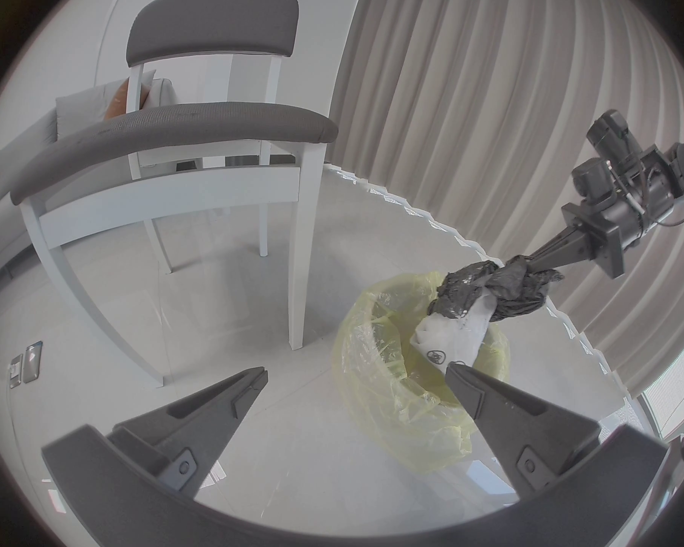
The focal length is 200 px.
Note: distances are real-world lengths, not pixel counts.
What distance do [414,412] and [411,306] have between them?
159 mm

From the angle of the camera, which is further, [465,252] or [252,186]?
[465,252]

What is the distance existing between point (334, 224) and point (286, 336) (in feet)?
2.11

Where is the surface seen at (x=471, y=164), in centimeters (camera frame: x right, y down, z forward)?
(80.2, -68.6, 97.0)

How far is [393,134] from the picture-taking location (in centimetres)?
130.4

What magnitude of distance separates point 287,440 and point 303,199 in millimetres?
413

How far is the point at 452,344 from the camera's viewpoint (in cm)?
20.3

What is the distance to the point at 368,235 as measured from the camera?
939 millimetres

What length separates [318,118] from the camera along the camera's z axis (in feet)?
0.52

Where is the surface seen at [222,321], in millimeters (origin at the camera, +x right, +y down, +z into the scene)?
(-310, 122, 454)

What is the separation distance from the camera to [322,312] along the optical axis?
54.1cm

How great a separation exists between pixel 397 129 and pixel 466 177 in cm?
67.7

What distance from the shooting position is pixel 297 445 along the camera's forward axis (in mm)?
289

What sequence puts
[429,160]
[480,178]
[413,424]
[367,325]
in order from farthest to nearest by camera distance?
[429,160] > [480,178] > [367,325] > [413,424]

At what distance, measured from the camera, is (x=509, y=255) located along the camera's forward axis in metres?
0.96

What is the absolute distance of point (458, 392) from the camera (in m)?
0.07

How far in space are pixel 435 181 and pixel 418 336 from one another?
4.418 feet

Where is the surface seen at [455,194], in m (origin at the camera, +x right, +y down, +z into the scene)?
(0.739, -0.522, 1.111)

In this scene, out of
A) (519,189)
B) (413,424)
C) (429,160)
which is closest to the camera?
(413,424)

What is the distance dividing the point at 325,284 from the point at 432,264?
541 millimetres

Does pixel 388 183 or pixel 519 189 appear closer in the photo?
pixel 519 189

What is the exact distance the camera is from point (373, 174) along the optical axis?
153.0 cm

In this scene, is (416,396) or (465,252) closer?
(416,396)
